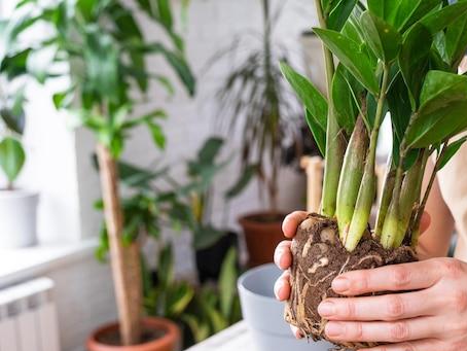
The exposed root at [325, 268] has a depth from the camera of 893 mm.
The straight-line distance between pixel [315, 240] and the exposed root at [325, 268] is 30 mm.
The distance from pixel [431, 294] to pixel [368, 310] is 54 mm.
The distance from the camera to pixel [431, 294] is 832 mm.
